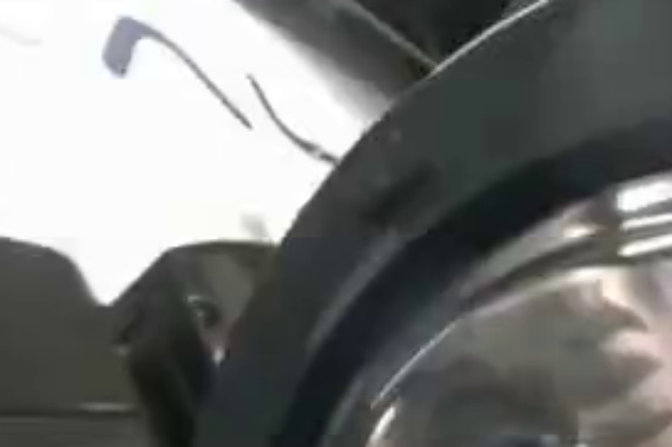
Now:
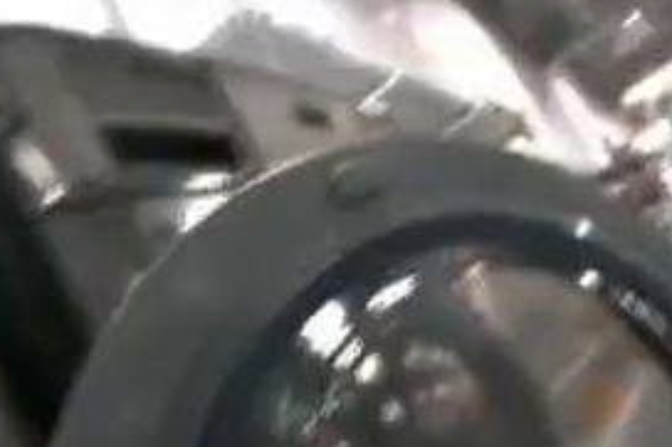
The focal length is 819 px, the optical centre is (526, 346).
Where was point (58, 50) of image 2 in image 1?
[242, 262]
